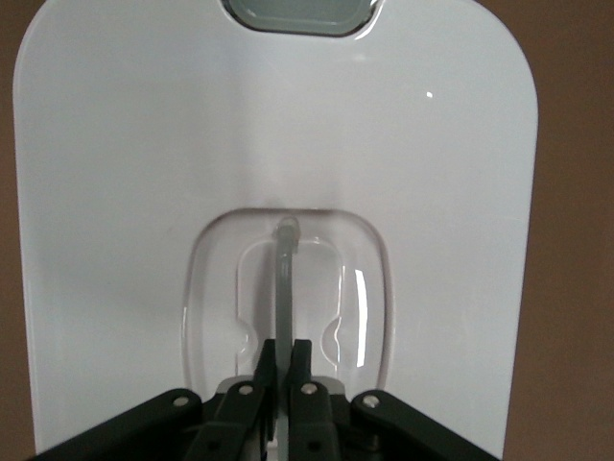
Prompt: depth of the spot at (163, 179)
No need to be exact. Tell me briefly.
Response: It's roughly 17cm from the lens.

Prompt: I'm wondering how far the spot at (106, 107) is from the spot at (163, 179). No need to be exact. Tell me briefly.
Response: My estimate is 4cm.

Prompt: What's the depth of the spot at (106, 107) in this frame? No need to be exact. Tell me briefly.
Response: 16cm.

